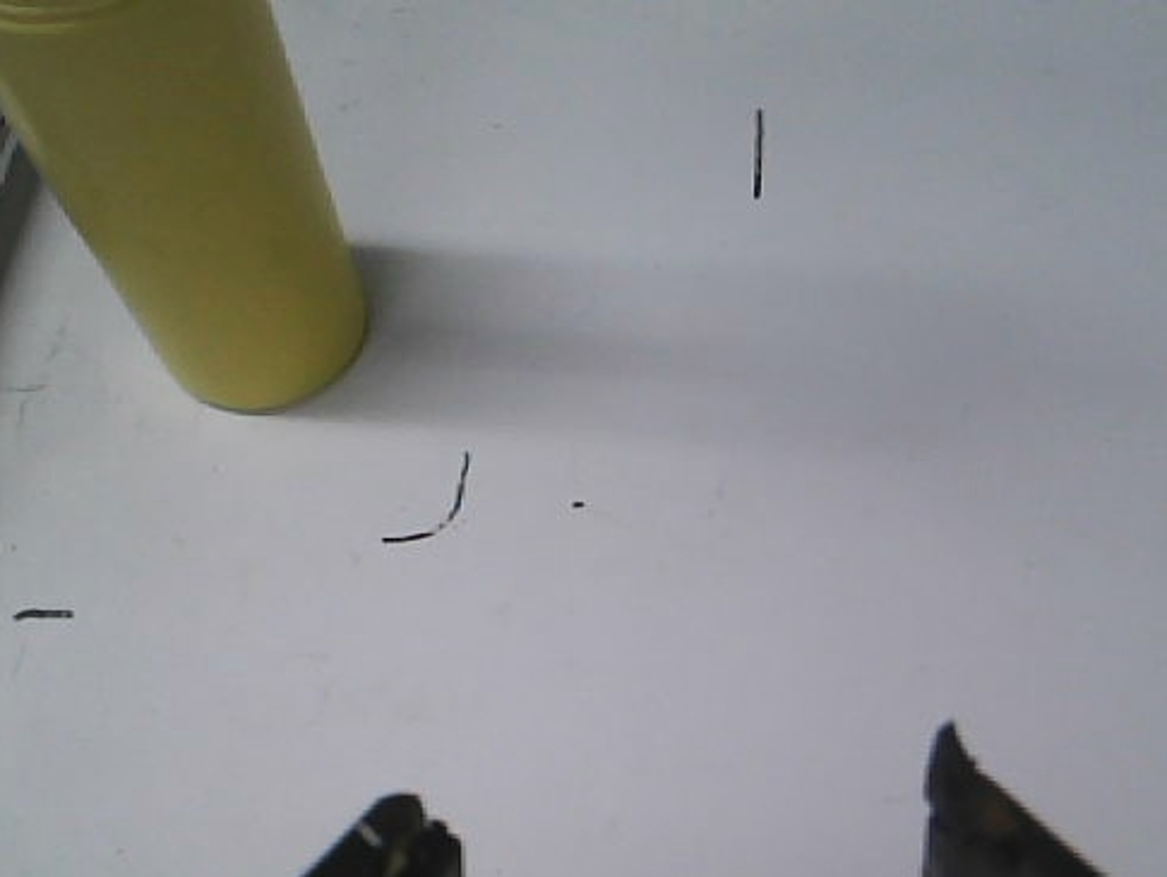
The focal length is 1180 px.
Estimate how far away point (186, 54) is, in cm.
24.3
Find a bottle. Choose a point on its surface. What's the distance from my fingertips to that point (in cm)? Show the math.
Where the fingertips would meet: pixel (692, 873), depth ~ 11.7 cm
Bottle: pixel (154, 109), depth ~ 24.9 cm
Forward = object depth - fingertip depth = 24.9 - 11.7 = 13.2 cm
Right of the fingertips ~ -10.9 cm
Down from the fingertips ~ -12.4 cm
Distance = sqrt(forward**2 + right**2 + down**2) = sqrt(13.2**2 + (-10.9)**2 + (-12.4)**2) = 21.1 cm
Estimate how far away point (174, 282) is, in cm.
29.9
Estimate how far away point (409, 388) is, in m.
0.36
